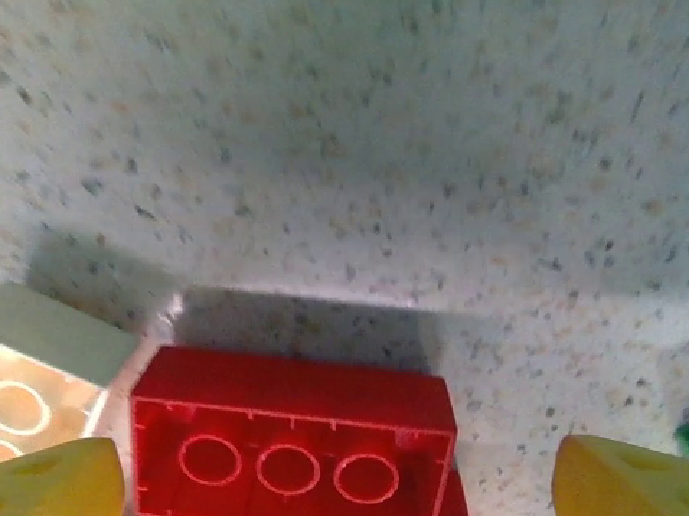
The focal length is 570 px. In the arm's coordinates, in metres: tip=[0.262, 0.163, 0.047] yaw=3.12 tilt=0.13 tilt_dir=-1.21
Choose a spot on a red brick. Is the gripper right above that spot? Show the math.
Red brick: at (293, 446)
Spot straight below the gripper: (340, 390)
Offset right in the image ≈ -0.010 m
Offset up in the image ≈ -0.010 m
Image right, in the arm's axes = (cos(yaw), sin(yaw)) = (cos(3.12), sin(3.12)) = (-1.000, 0.022)
Image up, in the arm's axes = (-sin(yaw), cos(yaw)) = (-0.022, -1.000)
Move = offset right * image right + offset up * image up = -0.010 * (-1.000, 0.022) + (-0.010) * (-0.022, -1.000) = (0.010, 0.010) m
Target = tip + move = (0.262, 0.163) + (0.010, 0.010) = (0.272, 0.173) m
Distance to move = sqrt(0.010^2 + 0.010^2) = 0.014 m
Lined up (within 0.02 m)? 0.014 < 0.02, so yes
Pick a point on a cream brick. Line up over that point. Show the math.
Cream brick: at (10, 388)
Spot straight below the gripper: (340, 390)
Offset right in the image ≈ -0.066 m
Offset up in the image ≈ 0.003 m
Image right, in the arm's axes = (cos(yaw), sin(yaw)) = (cos(3.12), sin(3.12)) = (-1.000, 0.022)
Image up, in the arm's axes = (-sin(yaw), cos(yaw)) = (-0.022, -1.000)
Move = offset right * image right + offset up * image up = -0.066 * (-1.000, 0.022) + 0.003 * (-0.022, -1.000) = (0.066, -0.004) m
Target = tip + move = (0.262, 0.163) + (0.066, -0.004) = (0.328, 0.159) m
Distance to move = sqrt(0.066^2 + (-0.004)^2) = 0.066 m
Lined up to begin with (within 0.02 m)? 0.066 >= 0.02, so no
